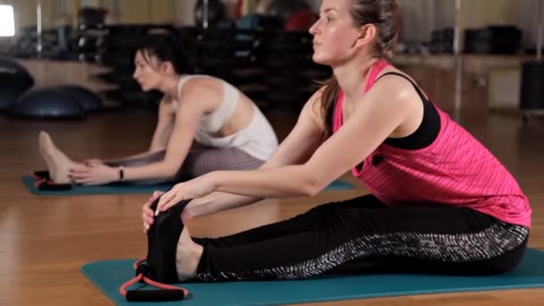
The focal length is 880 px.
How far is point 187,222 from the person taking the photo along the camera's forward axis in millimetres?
3010

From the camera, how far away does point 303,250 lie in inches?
82.2

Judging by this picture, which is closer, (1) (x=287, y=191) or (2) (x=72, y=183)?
(1) (x=287, y=191)

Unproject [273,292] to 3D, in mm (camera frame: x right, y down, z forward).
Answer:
(3, 321, 2021)

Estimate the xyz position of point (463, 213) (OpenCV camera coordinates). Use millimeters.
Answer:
(469, 148, 2145)

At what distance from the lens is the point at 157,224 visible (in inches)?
75.9

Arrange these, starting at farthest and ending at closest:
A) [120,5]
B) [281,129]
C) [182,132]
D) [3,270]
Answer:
[120,5], [281,129], [182,132], [3,270]

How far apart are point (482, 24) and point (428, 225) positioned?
7.07 m

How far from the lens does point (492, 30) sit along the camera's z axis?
8.36 m

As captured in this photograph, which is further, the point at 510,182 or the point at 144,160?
the point at 144,160

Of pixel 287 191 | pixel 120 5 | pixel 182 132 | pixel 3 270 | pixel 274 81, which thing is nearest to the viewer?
pixel 287 191

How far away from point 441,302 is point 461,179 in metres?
0.31

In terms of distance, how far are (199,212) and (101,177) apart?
5.41 ft

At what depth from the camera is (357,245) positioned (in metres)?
2.12

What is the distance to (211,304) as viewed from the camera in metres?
1.89

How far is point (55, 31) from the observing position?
8.62 meters

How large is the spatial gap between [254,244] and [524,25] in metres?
7.07

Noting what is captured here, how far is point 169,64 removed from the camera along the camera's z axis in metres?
3.51

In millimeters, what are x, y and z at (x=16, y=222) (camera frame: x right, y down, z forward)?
(-864, 235, 2965)

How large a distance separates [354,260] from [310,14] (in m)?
6.88

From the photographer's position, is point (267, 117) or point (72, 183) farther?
point (267, 117)

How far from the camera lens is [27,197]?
3.48 m

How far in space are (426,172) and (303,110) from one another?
0.35 m
